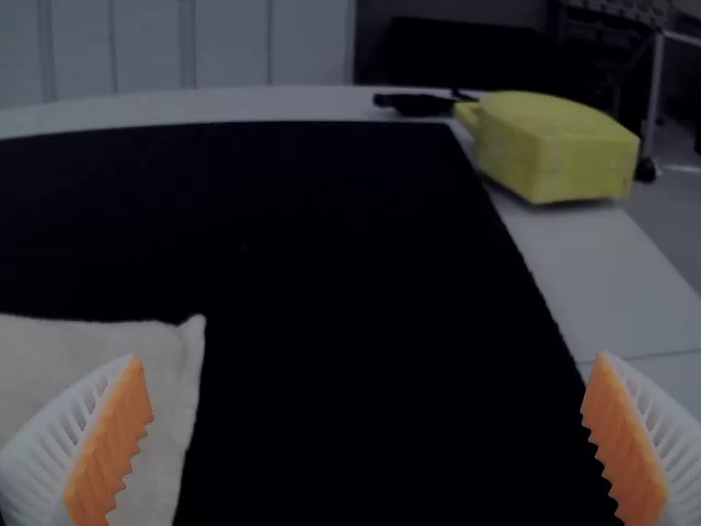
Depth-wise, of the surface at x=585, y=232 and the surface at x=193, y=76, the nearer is the surface at x=585, y=232.
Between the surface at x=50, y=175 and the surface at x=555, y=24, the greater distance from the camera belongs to the surface at x=555, y=24.
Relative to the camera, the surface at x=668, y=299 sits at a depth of 0.51 m.
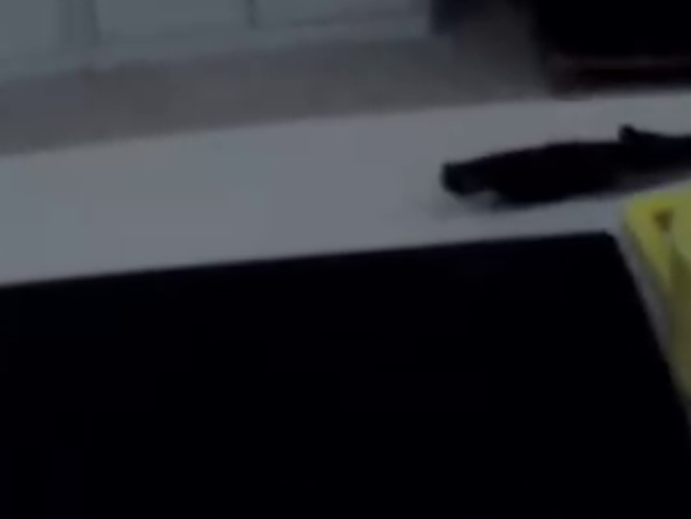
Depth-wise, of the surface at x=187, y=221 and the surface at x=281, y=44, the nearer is the surface at x=187, y=221.
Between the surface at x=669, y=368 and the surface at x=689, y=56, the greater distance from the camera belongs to the surface at x=689, y=56.
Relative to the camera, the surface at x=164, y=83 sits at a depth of 3.30 m.
